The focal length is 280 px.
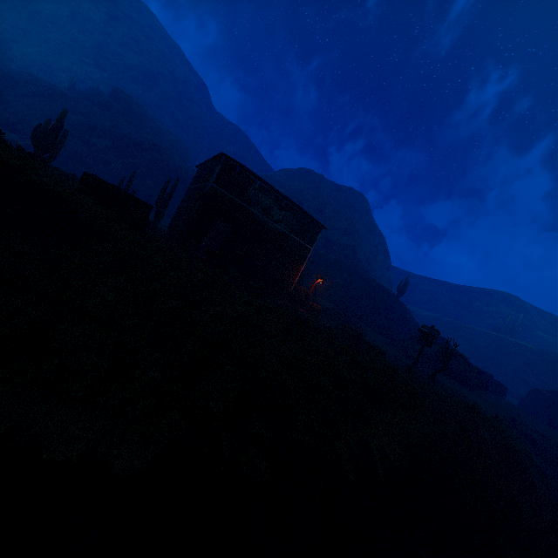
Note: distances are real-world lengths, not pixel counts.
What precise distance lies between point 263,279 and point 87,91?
197 feet

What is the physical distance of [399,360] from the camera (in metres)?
23.4

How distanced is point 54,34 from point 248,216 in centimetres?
8681

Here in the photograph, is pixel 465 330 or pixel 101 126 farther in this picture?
pixel 465 330

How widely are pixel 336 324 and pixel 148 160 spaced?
38.4 m

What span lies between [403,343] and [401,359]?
883cm

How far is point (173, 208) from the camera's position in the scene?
143 feet

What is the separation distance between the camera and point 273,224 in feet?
71.9

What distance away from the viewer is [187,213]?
21.1m

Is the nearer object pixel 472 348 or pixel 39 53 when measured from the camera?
pixel 472 348

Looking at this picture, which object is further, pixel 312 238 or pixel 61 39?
pixel 61 39

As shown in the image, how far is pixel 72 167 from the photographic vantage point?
36.8m

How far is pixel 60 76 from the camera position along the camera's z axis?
62125 millimetres

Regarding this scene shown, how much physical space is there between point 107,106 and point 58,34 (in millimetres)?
43222

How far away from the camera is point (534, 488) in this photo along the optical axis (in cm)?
1324

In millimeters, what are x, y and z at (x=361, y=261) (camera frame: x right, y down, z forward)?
(14867, -3068, 50344)

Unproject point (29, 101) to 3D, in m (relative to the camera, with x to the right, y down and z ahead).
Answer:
(-36.54, -25.95, 40.81)

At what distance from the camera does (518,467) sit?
44.8 ft

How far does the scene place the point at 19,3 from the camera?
64250 millimetres

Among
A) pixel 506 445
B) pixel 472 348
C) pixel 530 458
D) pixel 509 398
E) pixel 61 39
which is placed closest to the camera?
pixel 506 445

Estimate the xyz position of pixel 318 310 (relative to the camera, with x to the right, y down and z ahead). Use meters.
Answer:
(3.52, 2.82, 24.75)

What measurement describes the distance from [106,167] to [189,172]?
44.7ft

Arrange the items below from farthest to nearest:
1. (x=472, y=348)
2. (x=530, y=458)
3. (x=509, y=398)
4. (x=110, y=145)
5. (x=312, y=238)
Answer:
(x=472, y=348) > (x=509, y=398) > (x=110, y=145) > (x=312, y=238) > (x=530, y=458)
